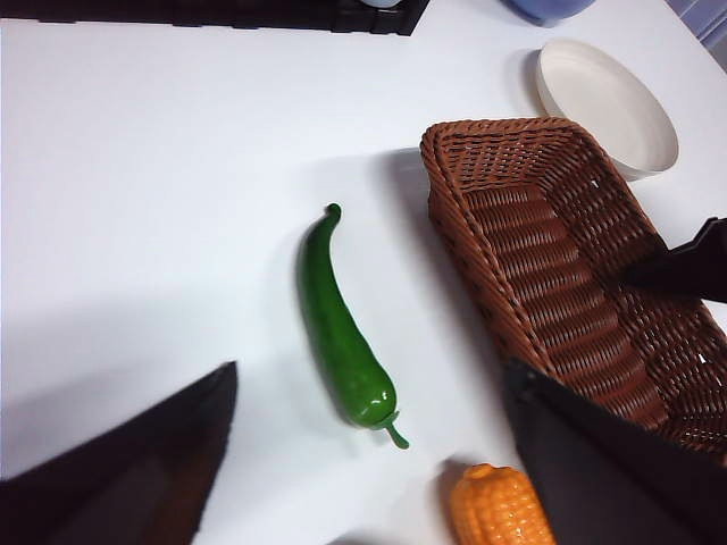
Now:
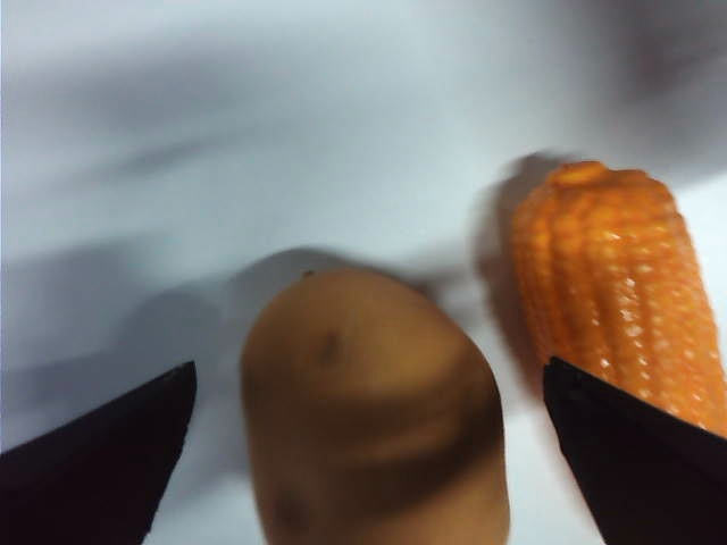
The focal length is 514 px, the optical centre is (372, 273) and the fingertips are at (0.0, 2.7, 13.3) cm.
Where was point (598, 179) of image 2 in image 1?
[490, 474]
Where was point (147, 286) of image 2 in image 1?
out of view
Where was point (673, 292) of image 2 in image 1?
[539, 531]
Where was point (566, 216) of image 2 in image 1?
[479, 498]
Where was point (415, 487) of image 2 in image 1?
out of view
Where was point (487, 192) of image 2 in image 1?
[431, 483]
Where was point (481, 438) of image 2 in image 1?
out of view
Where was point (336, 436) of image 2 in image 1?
out of view
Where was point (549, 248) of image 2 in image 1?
[475, 517]
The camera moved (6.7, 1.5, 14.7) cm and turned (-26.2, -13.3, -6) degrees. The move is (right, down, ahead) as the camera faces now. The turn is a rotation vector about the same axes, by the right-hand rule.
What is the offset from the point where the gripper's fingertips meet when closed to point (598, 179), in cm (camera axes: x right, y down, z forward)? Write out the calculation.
In image 1: (490, 474)
Lens distortion: small
With the camera's turn undone = (490, 474) rotated by (26.2, 13.3, 6) degrees = (602, 252)
Parallax in y = 252 - 179 = 73 px
Pixels from centre = 252 - 273 = -21 px
Depth = (focal length * move down - pixels from centre * move ahead) / parallax = (514 * 1.5 - (-21) * 14.7) / 73 = (771 - (-308.7)) / 73 = 1079.7 / 73 = 14.8 cm
Right of the camera = (x - centre x) * depth / focal length = (598 - 372) * 14.8 / 514 = 6.5 cm
Down from the camera = (y - centre y) * depth / focal length = (179 - 273) * 14.8 / 514 = -2.7 cm
From the fingertips = (right, down, depth) - fingertips = (6.5, -2.7, 14.8) - (0.0, 2.7, 13.3) = (6.5, -5.4, 1.5) cm
If I closed now, would that point be between the fingertips? no
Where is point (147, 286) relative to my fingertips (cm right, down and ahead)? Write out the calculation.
In image 1: out of view, so can't triangulate
Depth ~ 16.4 cm
Right of the camera = (x - centre x) * depth / focal length = (147 - 372) * 16.4 / 514 = -7.2 cm
Down from the camera = (y - centre y) * depth / focal length = (286 - 273) * 16.4 / 514 = 0.4 cm
From the fingertips = (right, down, depth) - fingertips = (-7.2, 0.4, 16.4) - (0.0, 2.7, 13.3) = (-7.2, -2.3, 3.1) cm
If I closed now, would that point be between the fingertips? no
